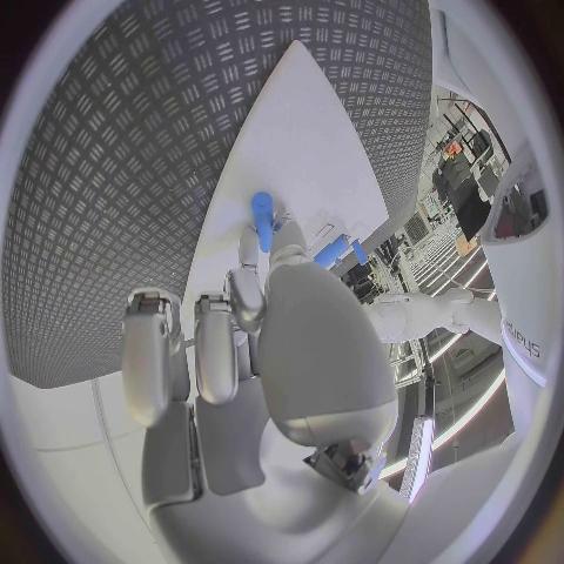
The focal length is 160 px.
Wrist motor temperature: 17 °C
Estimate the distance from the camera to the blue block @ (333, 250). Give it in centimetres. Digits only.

20.0

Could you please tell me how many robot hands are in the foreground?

There is one robot hand in the foreground.

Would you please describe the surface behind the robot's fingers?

It is a white surface next to dark grey material patterned with small groups of light dashes.

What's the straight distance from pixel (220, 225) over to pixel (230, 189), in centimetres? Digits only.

2.7

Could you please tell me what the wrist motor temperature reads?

The wrist motor temperature reads 17 °C.

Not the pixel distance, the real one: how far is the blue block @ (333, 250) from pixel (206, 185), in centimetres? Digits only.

16.5

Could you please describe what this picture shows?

A pale grey robot hand reaches towards a blue object on a white surface beside a dark patterned material, with a cluttered indoor space visible to the right.

